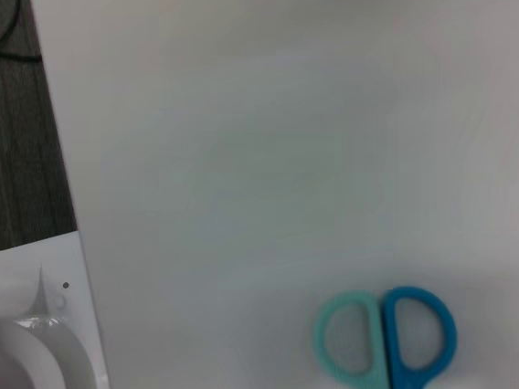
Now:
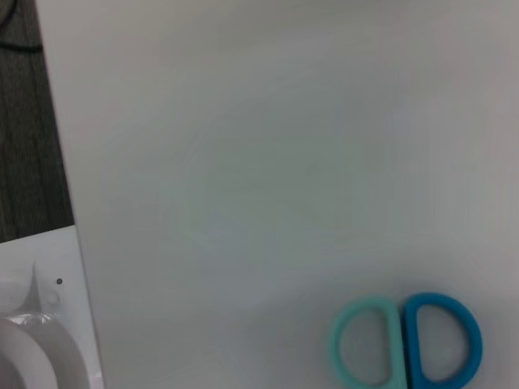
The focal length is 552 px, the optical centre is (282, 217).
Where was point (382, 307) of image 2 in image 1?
[363, 301]
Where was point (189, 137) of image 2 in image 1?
[182, 146]
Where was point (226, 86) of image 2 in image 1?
[215, 97]
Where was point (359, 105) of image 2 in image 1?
[340, 113]
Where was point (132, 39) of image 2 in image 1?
[127, 56]
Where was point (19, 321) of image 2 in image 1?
[27, 325]
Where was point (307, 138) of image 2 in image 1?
[292, 145]
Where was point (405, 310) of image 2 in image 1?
[384, 303]
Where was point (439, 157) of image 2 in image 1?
[415, 160]
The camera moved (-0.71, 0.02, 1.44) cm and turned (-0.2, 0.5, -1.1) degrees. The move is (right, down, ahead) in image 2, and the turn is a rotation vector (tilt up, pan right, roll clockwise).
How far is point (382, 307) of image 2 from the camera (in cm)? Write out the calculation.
Match in image 1: (363, 301)
Lens distortion: small
Without the rotation = (363, 301) rotated by (0.2, -0.5, 1.1) degrees = (356, 300)
Shift in x = 356 - 382 = -26 px
Pixels from centre = 356 - 282 = 74 px
Depth = (focal length × move right - pixels from centre × move ahead) / shift = (552 × (-0.71) - 74 × 1.44) / (-26) = (-391.92 - 106.56) / (-26) = -498.48 / (-26) = 19.2 cm
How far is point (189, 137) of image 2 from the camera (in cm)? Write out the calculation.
Match in image 1: (182, 146)
Lens distortion: small
Without the rotation = (182, 146) rotated by (0.2, -0.5, 1.1) degrees = (178, 142)
Shift in x = 178 - 189 = -11 px
Pixels from centre = 178 - 282 = -104 px
Depth = (focal length × move right - pixels from centre × move ahead) / shift = (552 × (-0.71) - (-104) × 1.44) / (-11) = (-391.92 - (-149.76)) / (-11) = -242.16 / (-11) = 22.0 cm
